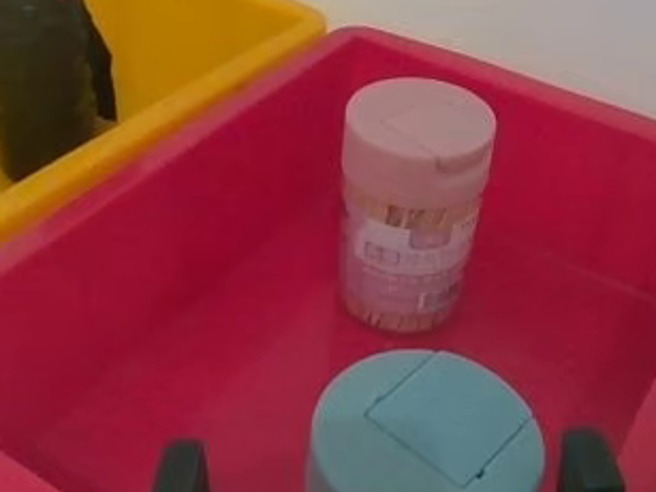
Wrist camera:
<question>i need the depth for the grey-blue lidded jar at (426, 456)
A: 169mm
B: 106mm</question>
<answer>A</answer>
<question>Range to the surface at (520, 371)?
A: 138mm
B: 639mm
C: 297mm</question>
<answer>C</answer>
<question>What is the depth value of the surface at (357, 41)?
A: 622mm
B: 2052mm
C: 1130mm
D: 342mm</question>
<answer>D</answer>
